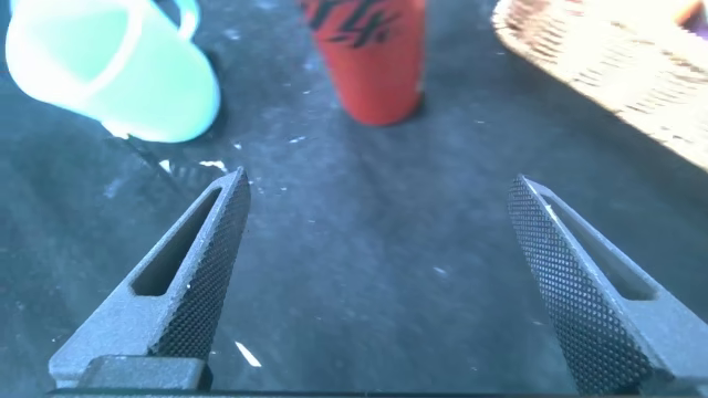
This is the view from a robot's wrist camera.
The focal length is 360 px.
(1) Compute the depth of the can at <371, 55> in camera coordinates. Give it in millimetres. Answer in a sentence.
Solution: The z-distance from the camera to the can at <371, 55> is 162 millimetres.
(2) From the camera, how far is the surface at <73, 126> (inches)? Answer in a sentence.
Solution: The surface at <73, 126> is at a depth of 11.4 inches.
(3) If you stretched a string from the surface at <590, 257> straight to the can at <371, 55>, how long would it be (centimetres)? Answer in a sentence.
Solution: distance from the surface at <590, 257> to the can at <371, 55> is roughly 12.0 centimetres
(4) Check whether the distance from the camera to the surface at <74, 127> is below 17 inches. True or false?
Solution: True
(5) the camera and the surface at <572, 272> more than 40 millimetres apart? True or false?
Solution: True
